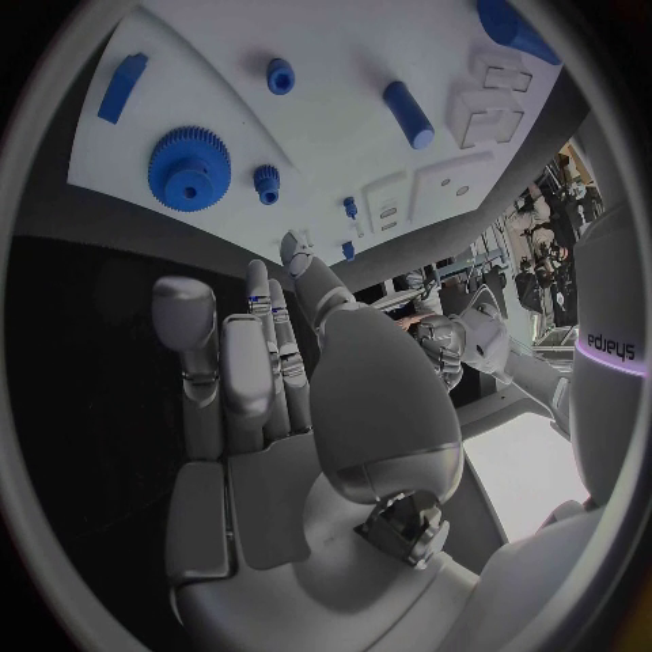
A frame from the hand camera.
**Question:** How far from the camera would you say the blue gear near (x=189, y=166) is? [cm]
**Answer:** Depth: 7.9cm.

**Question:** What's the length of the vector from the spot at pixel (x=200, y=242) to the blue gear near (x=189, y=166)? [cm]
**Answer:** Approximately 12.4cm.

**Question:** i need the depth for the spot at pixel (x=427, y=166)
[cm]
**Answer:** Estimated at 15.6cm.

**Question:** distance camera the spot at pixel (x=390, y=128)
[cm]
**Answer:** The depth is 10.7cm.

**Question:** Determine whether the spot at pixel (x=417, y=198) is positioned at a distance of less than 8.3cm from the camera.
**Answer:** No.

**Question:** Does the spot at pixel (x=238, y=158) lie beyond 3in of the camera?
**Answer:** Yes.

